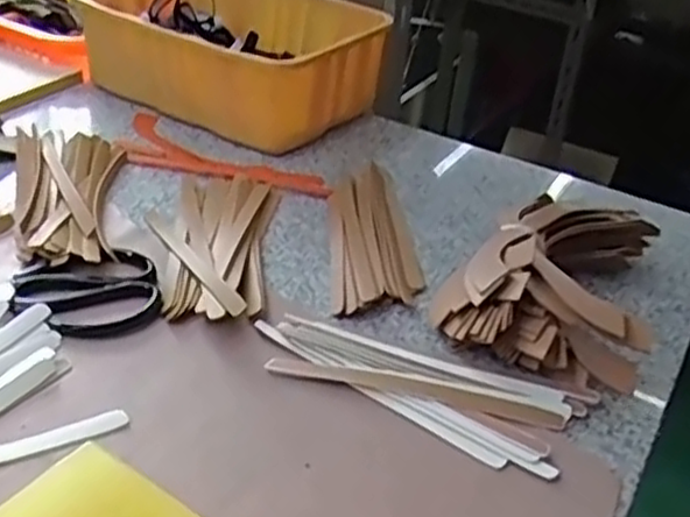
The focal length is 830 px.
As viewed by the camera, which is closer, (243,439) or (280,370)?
(243,439)

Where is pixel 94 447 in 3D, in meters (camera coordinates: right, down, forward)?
(-0.141, 0.107, 0.462)

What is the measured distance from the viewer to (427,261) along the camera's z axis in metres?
0.697

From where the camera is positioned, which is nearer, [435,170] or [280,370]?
[280,370]

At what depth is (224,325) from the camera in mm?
588

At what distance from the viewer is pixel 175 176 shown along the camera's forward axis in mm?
774

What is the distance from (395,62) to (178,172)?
297 millimetres

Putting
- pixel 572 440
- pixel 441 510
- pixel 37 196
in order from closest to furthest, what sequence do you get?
pixel 441 510, pixel 572 440, pixel 37 196

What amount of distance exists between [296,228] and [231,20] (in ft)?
1.326

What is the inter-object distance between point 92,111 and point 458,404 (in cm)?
54.5

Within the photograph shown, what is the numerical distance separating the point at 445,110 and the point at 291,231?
125.3 cm

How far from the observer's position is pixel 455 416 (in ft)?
1.742

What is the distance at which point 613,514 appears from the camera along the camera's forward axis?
48.5 centimetres

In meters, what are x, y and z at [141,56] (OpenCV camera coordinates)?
(-0.209, -0.208, 0.850)

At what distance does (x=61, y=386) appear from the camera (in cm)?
53.1

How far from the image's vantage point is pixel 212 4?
990mm

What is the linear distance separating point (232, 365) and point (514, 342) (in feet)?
0.642

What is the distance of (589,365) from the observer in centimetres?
56.9

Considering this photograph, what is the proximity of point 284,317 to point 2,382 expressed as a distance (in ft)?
0.644

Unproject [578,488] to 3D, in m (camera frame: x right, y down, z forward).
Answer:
(0.142, 0.139, 0.499)

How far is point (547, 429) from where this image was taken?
53.4cm

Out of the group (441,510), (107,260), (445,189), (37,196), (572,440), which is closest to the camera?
(441,510)

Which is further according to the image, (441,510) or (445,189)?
(445,189)
